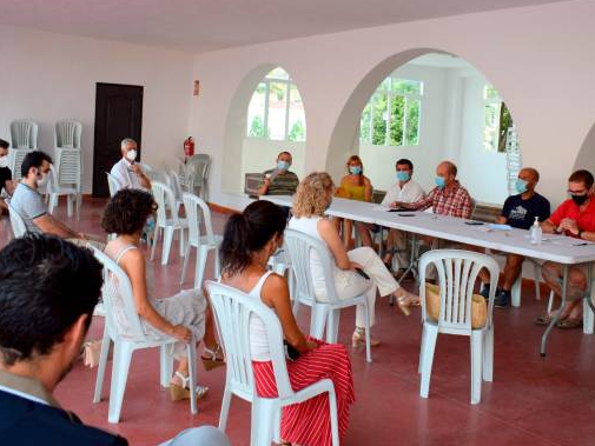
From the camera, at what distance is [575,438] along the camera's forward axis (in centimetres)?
347

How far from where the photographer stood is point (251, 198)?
1104 cm

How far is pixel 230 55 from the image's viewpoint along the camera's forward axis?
12130 millimetres

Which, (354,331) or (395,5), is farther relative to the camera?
(395,5)

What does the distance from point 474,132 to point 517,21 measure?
944 centimetres

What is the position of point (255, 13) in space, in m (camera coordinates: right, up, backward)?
(-0.48, 2.37, -8.43)

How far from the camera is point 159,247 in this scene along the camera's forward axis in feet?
27.7

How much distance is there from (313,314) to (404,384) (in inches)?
26.8

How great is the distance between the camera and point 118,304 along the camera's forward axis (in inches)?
133

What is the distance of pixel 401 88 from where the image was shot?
16.0 meters

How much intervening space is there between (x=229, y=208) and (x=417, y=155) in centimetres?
574

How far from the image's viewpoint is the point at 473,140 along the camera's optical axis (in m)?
16.3

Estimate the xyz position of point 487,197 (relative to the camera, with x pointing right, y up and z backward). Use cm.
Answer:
(415, 57, -1602)

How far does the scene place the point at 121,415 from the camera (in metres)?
3.51

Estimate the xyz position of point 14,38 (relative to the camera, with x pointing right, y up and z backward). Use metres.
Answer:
(-4.40, 2.88, -11.81)

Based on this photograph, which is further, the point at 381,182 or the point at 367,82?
the point at 381,182

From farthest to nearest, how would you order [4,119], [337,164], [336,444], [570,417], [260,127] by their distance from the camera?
[260,127], [4,119], [337,164], [570,417], [336,444]

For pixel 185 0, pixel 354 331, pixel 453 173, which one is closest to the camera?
pixel 354 331

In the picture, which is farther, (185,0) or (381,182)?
(381,182)

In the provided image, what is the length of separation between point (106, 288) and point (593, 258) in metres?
3.09

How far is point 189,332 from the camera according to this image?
3476 millimetres

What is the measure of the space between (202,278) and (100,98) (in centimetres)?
726

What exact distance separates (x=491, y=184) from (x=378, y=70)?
773cm
